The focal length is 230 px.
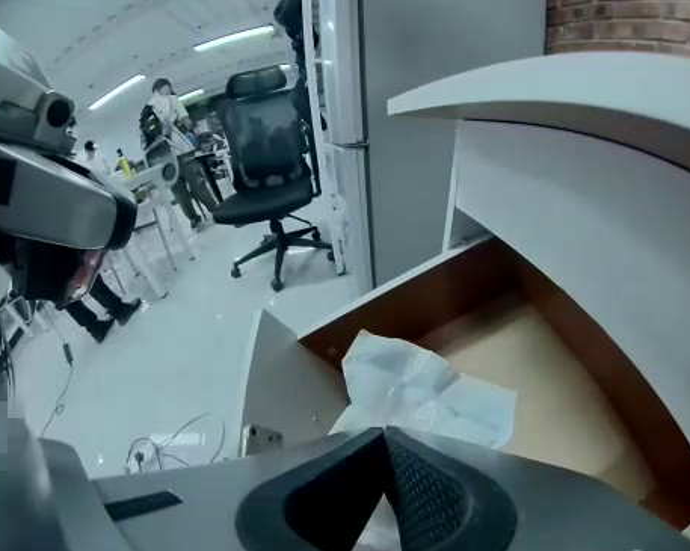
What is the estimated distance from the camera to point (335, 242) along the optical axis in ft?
3.974

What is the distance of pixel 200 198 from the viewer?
99.70 inches

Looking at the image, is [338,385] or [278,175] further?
[278,175]

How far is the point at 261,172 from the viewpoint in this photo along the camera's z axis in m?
1.403

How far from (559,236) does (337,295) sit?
3.529 ft

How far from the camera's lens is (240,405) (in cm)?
15.2

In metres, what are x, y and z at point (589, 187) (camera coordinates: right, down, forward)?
(0.097, -0.042, 0.061)

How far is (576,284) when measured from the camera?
3.06 inches

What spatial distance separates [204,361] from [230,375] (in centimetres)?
18.3

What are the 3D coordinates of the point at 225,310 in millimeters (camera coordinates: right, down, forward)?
(-650, 171, 1200)

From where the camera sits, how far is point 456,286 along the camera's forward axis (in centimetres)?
23.3

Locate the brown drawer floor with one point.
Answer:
(553, 378)

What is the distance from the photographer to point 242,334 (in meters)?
1.033

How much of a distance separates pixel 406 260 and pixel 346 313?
0.491 meters

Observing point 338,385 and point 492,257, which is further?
point 338,385

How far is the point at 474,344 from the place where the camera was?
0.225m

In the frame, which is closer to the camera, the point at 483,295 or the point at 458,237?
the point at 458,237

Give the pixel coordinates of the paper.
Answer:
[422, 385]

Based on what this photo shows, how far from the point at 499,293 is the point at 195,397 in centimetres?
108.7
